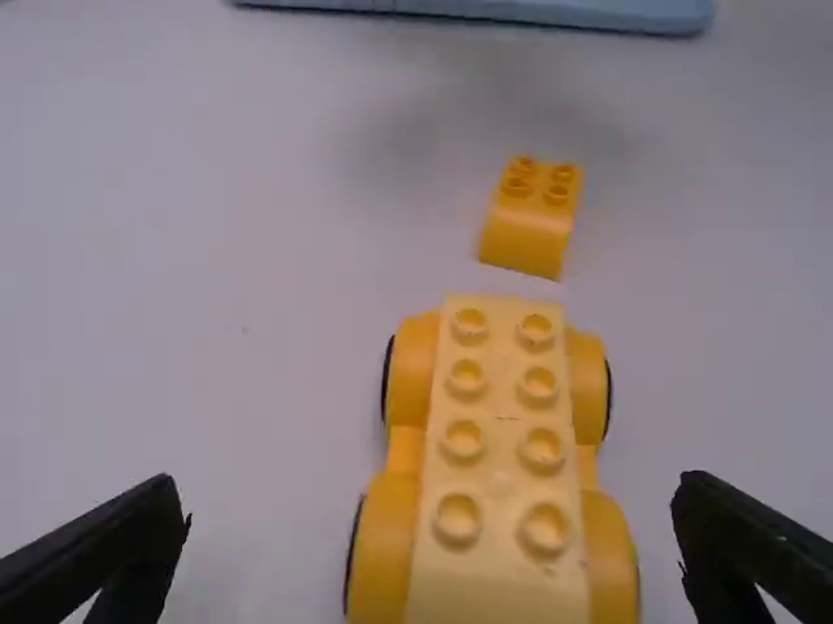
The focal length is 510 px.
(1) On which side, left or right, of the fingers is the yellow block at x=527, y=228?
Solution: right
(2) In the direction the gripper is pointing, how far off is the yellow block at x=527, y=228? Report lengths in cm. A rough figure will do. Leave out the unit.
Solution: 12
